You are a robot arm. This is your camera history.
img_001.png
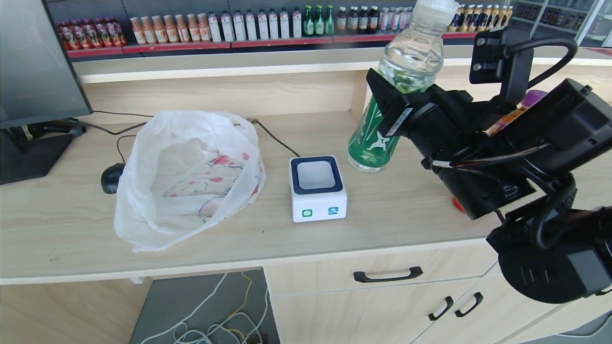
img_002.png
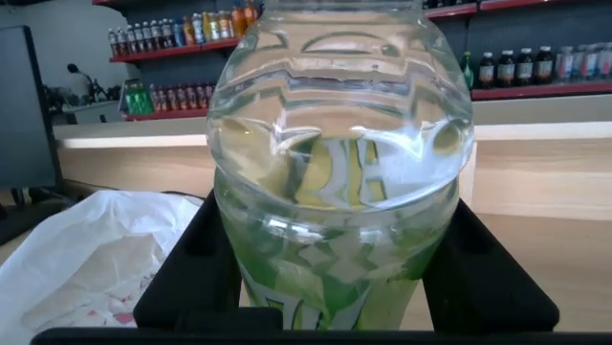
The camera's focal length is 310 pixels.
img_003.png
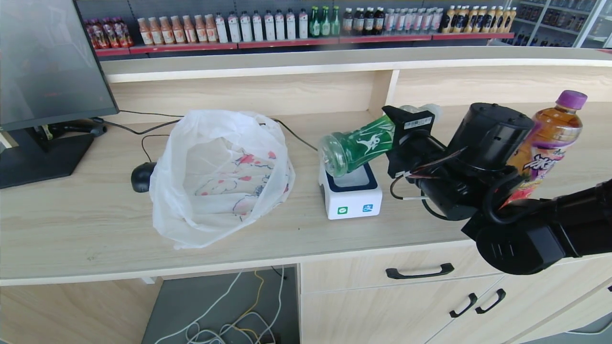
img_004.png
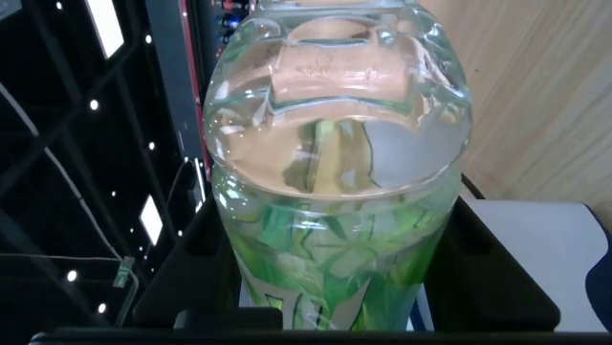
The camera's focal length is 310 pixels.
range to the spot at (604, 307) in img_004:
11 cm
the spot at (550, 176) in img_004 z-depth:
19 cm
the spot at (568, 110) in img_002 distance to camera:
37 cm
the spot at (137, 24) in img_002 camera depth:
191 cm
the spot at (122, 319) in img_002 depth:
39 cm
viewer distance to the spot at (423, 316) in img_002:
34 cm
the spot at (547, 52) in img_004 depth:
20 cm
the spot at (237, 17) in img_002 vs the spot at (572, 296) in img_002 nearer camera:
The spot at (572, 296) in img_002
